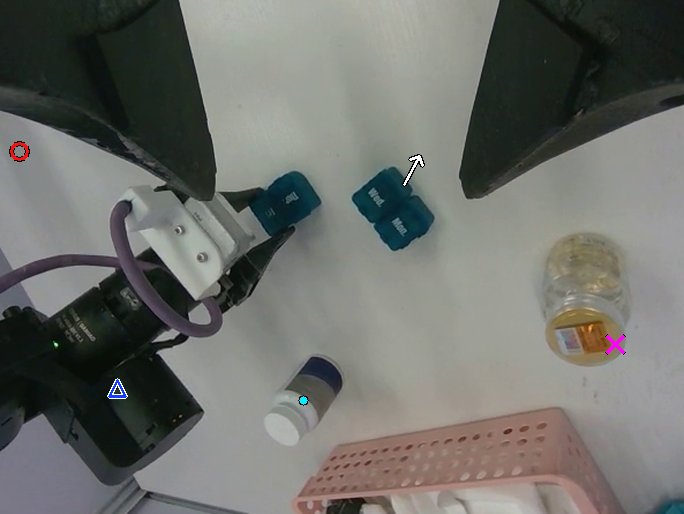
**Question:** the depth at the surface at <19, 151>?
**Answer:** About 565 millimeters

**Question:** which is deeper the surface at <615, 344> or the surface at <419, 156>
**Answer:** The surface at <419, 156>

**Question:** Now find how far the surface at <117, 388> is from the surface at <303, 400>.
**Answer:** About 185 millimeters

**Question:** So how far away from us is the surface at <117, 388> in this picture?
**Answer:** About 283 millimeters

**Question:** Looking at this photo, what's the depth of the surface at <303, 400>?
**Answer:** About 425 millimeters

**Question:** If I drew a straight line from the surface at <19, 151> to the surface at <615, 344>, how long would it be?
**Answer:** About 674 millimeters

